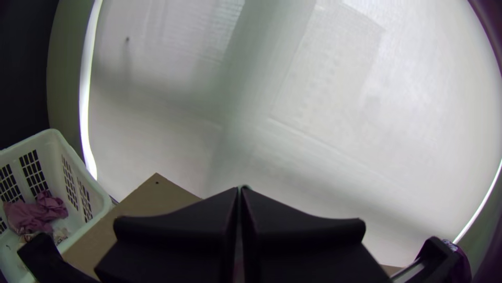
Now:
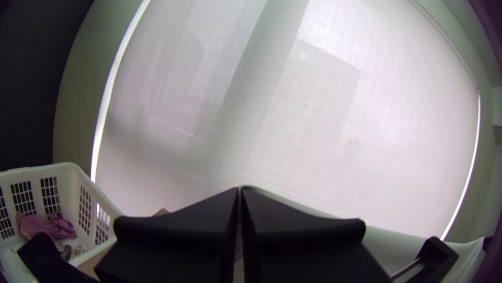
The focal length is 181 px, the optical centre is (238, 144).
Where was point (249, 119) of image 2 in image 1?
[279, 35]
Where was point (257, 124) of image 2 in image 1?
[293, 43]
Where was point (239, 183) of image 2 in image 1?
[264, 135]
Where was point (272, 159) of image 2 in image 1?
[316, 99]
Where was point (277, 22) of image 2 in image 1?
out of view
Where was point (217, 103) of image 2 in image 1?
[228, 14]
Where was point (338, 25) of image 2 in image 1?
out of view
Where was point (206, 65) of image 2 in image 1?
out of view
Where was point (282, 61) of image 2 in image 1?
out of view
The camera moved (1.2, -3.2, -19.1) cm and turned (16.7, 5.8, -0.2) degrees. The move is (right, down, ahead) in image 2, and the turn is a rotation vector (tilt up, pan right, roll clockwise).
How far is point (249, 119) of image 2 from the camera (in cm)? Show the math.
In image 1: (279, 35)
Lens distortion: too large to triangulate
Depth by eye ≈ 50.6 cm
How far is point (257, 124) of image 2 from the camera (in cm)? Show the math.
In image 1: (293, 43)
Lens distortion: too large to triangulate
Depth by eye ≈ 50.5 cm
